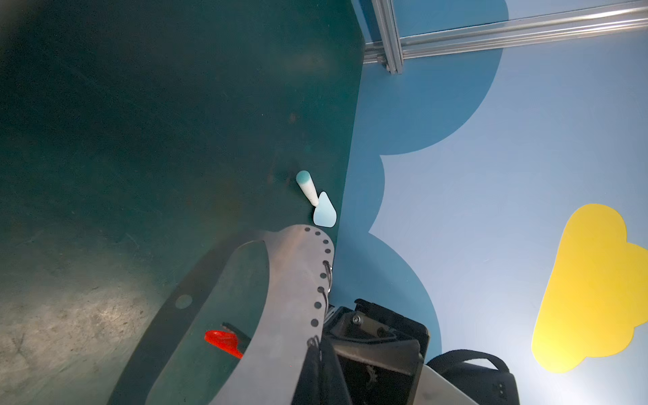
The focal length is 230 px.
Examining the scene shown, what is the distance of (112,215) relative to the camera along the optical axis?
0.182 meters

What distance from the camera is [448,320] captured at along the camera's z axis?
607 millimetres

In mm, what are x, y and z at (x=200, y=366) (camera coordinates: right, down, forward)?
(-150, 168, 289)

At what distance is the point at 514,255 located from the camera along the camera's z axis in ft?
1.787

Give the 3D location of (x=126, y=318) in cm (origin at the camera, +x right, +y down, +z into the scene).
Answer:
(-17.3, 7.9, 20.4)

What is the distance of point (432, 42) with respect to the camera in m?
0.553

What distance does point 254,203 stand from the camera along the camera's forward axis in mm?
326

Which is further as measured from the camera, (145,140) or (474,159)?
(474,159)

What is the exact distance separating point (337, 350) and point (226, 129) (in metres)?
0.245

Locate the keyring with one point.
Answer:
(291, 280)

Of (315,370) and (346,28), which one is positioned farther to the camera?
(346,28)

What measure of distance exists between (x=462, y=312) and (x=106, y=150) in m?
0.732

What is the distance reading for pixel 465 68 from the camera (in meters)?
0.561

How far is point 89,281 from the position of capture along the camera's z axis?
176 mm

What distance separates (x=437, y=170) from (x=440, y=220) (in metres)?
0.123

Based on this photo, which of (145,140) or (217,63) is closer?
(145,140)

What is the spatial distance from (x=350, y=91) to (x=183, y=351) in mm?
581

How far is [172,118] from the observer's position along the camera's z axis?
0.211 meters
